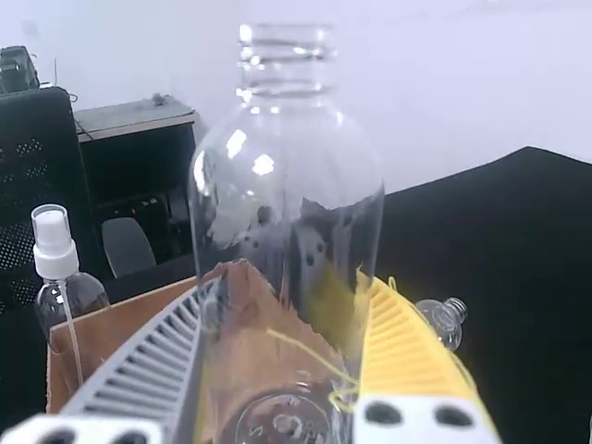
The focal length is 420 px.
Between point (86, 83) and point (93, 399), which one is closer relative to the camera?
point (93, 399)

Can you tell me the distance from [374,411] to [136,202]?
4.757ft

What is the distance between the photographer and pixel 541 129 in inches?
25.39

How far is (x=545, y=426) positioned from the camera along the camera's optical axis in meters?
0.28

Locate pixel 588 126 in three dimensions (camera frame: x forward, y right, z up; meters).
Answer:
(0.605, 0.437, 0.130)

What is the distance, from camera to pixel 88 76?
1489 mm

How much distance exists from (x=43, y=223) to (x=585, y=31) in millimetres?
690

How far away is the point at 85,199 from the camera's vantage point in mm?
438

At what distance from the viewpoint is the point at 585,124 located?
60.7 centimetres

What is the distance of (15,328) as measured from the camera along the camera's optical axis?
1.347 feet

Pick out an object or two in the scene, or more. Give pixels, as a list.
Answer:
- open bottle (288, 185)

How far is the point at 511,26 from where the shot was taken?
24.68 inches

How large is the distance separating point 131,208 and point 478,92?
112.2cm

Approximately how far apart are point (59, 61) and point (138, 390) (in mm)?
1688

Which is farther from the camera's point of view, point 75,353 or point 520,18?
point 520,18

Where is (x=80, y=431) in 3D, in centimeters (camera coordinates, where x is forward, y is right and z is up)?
(6.9, -3.3, -3.5)

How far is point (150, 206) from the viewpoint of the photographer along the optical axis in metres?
1.47

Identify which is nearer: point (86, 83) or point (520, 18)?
point (520, 18)
